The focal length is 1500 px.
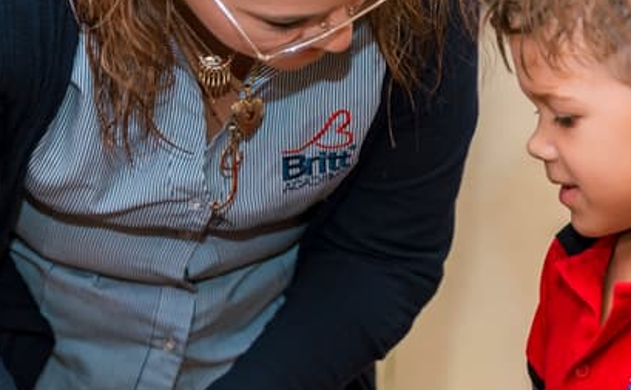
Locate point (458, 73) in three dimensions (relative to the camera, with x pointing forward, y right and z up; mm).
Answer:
(1365, 131, 112)

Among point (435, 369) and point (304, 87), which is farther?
point (435, 369)

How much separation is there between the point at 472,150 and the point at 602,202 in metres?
1.01

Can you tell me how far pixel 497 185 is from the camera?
219 cm

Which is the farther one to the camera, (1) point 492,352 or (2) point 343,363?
(1) point 492,352

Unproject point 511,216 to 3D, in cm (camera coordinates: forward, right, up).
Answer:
(222, 29, -3)

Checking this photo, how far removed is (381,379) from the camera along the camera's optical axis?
2187 millimetres

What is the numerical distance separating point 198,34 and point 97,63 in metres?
0.10

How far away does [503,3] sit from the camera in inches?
47.3

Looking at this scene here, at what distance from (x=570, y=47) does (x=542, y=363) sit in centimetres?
32

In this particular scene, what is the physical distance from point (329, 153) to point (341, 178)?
0.13 ft

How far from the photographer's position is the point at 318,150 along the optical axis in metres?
1.33

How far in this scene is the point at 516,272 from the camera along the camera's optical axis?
225 cm

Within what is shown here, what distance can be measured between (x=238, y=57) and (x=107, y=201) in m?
0.17

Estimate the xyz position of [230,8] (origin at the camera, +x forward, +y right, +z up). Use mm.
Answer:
(1131, -64, 141)

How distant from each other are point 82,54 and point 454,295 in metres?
1.12

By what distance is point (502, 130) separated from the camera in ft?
7.08

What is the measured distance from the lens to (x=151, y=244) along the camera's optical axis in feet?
4.37

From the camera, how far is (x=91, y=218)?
51.6 inches

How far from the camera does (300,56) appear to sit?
119 cm

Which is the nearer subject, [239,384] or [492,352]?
[239,384]
